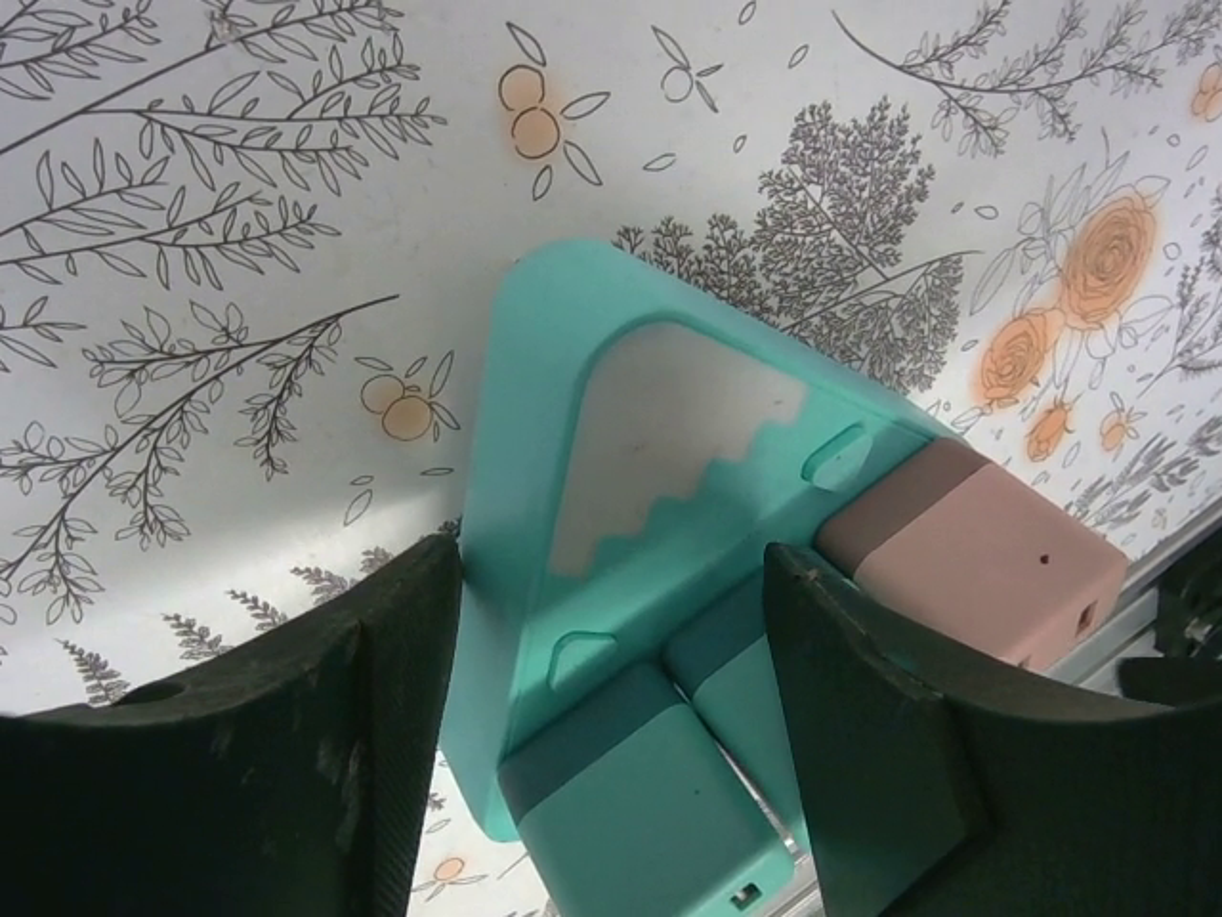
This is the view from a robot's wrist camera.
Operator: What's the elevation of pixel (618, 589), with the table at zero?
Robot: Its height is 0.043 meters.
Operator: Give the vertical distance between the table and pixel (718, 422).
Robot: Its height is 0.047 meters.
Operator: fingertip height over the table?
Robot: The drop is 0.032 meters.
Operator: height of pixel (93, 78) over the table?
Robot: Its height is 0.000 meters.
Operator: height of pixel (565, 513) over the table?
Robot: It's 0.046 meters up.
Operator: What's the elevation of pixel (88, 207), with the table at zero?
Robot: Its height is 0.000 meters.
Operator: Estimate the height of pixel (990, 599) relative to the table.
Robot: It's 0.072 meters up.
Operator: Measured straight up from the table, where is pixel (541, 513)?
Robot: It's 0.044 meters up.
